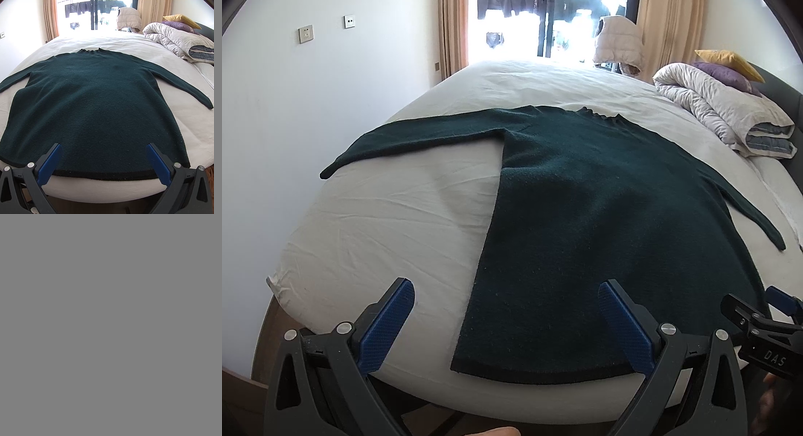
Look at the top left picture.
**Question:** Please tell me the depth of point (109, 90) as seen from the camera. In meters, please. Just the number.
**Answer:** 0.225

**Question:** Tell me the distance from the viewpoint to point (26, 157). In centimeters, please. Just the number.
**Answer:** 12.0

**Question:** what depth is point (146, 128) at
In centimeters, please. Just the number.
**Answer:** 16.5

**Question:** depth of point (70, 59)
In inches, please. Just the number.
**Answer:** 14.3

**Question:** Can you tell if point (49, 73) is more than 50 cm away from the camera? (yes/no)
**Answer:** No.

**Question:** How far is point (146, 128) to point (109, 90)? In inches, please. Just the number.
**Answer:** 4.5

